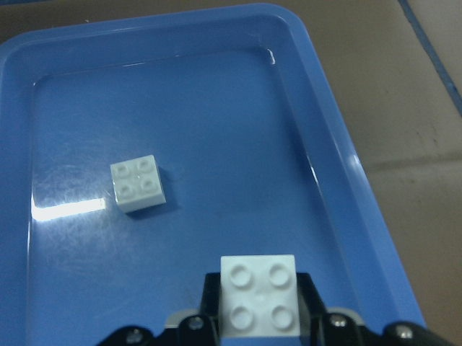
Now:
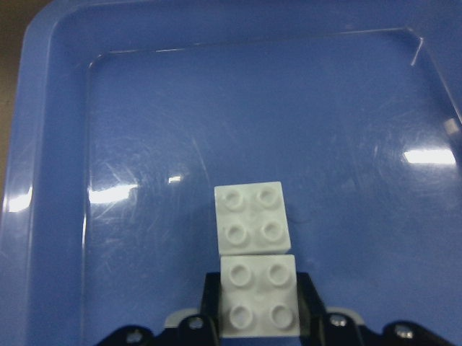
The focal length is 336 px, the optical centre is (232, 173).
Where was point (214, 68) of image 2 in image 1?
[123, 81]
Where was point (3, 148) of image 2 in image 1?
out of view
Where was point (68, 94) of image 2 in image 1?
[18, 104]
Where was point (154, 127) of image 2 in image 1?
[79, 124]
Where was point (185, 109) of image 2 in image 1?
[101, 110]
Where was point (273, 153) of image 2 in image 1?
[160, 137]
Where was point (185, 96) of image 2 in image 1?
[102, 102]
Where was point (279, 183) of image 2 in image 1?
[152, 156]
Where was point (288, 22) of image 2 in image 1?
[174, 46]
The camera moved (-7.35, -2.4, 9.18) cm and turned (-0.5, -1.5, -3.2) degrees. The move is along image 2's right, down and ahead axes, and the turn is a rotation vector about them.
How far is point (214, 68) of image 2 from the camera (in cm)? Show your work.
Match in image 1: (123, 81)
Lens distortion: small
With the camera's turn undone = (123, 81) rotated by (0.5, 1.5, 3.2) degrees = (138, 73)
Parallax in x = 138 - 214 = -76 px
Pixels from centre = 138 - 232 = -94 px
Depth = (focal length · move right - pixels from centre · move ahead) / parallax = (336 · (-7.35) - (-94) · 9.18) / (-76) = (-2469.6 - (-862.92)) / (-76) = -1606.68 / (-76) = 21.1 cm
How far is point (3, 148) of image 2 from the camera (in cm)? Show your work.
Match in image 1: out of view, so can't triangulate
Depth by eye ≈ 18.7 cm
